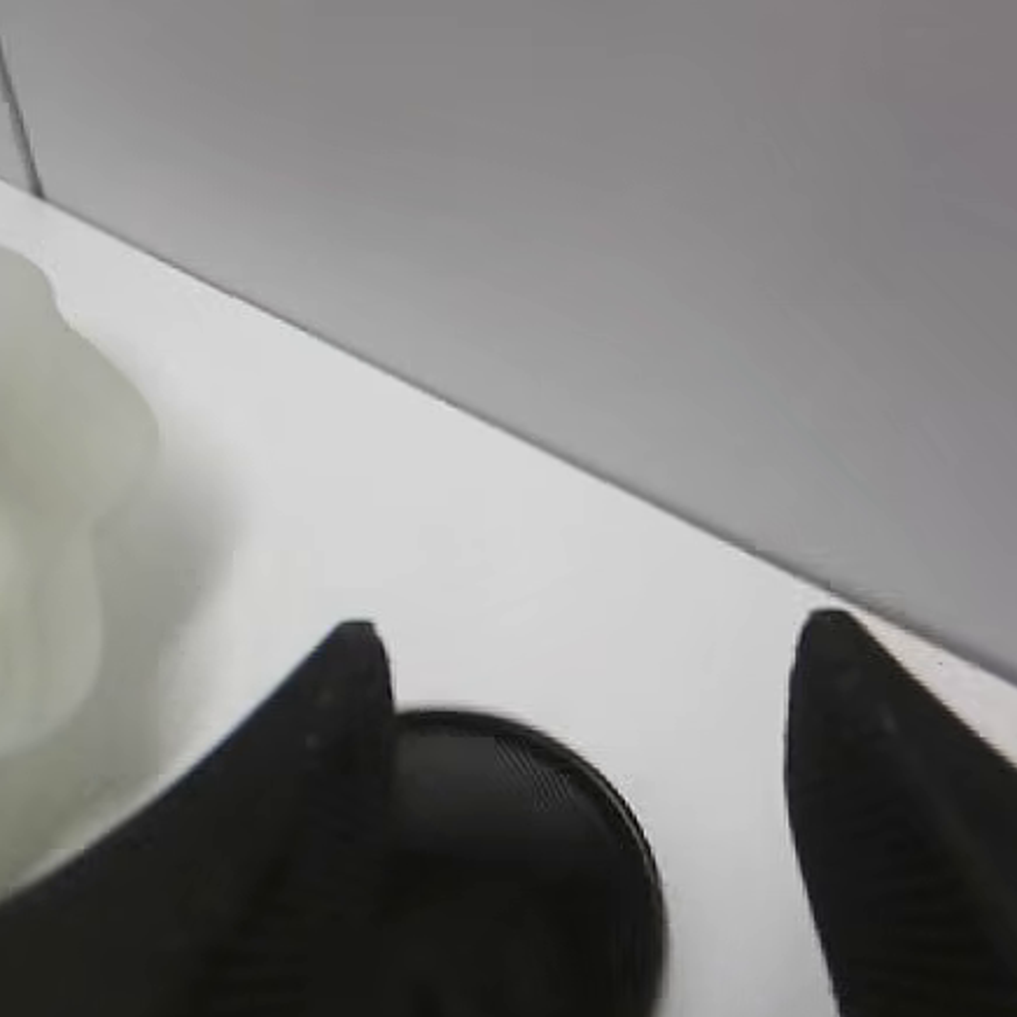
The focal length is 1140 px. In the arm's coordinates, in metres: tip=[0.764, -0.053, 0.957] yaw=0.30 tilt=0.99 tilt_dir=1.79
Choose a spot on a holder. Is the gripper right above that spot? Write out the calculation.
Holder: at (539, 889)
Where the gripper would land: (505, 969)
Error right in the picture ~ 0.007 m
Error up in the picture ~ 0.017 m
Picture right, in the arm's axes = (cos(yaw), sin(yaw)) = (cos(0.30), sin(0.30)) = (0.955, 0.296)
Picture up, in the arm's axes = (-sin(yaw), cos(yaw)) = (-0.296, 0.955)
Move = error right * picture right + error up * picture up = 0.007 * (0.955, 0.296) + 0.017 * (-0.296, 0.955) = (0.002, 0.018) m
New position = tip + move = (0.764, -0.053) + (0.002, 0.018) = (0.766, -0.035) m
Length of the move = sqrt(0.002**2 + 0.018**2) = 0.018 m
Lined up (within 0.02 m)? 0.018 < 0.02, so yes
